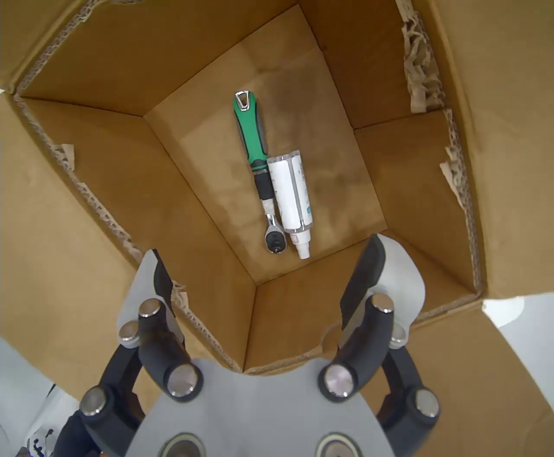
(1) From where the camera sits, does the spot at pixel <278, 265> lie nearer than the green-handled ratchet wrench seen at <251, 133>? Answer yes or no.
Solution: No
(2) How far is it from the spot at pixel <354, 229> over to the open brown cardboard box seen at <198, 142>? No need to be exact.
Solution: 10 inches
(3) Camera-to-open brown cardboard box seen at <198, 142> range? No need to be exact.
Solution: 11 inches
